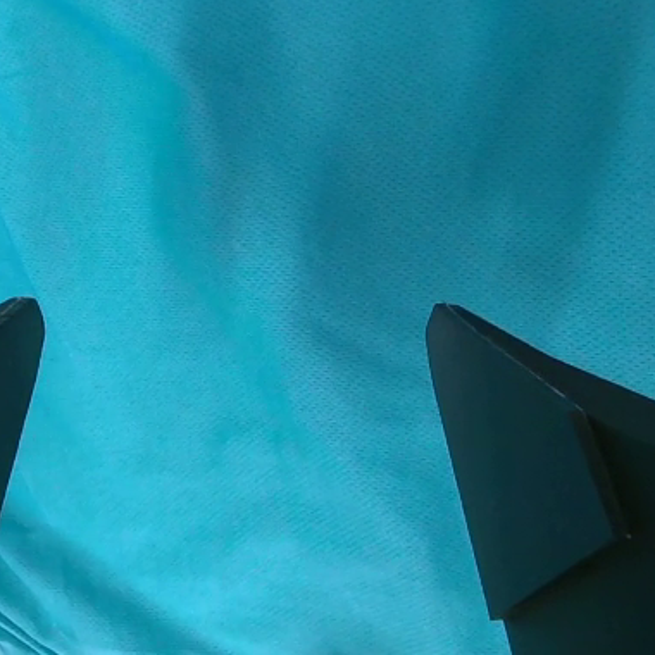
How far are the fingers' ends from the teal cloth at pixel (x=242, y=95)?
[a] 0.061 m
[b] 0.038 m

[a]

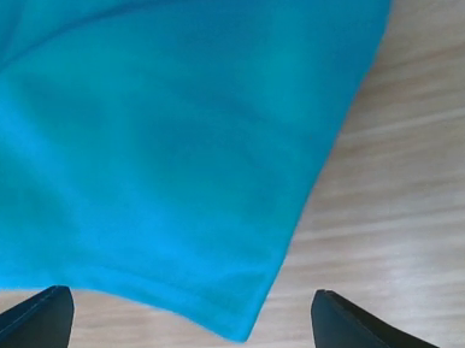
How far are the fingers' ends from the teal cloth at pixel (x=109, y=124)?
[a] 0.033 m
[b] 0.064 m

[b]

